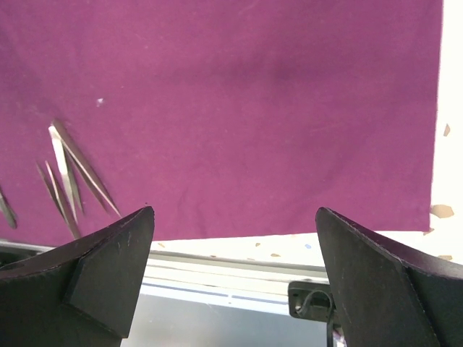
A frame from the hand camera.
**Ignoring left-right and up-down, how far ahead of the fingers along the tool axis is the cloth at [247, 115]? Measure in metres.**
About 0.103 m along the axis.

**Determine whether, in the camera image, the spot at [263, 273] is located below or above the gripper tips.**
The spot at [263, 273] appears below the gripper tips in the camera image.

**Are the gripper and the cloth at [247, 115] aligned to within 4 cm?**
yes

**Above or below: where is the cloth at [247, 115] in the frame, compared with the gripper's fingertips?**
The cloth at [247, 115] appears above the gripper's fingertips in the frame.

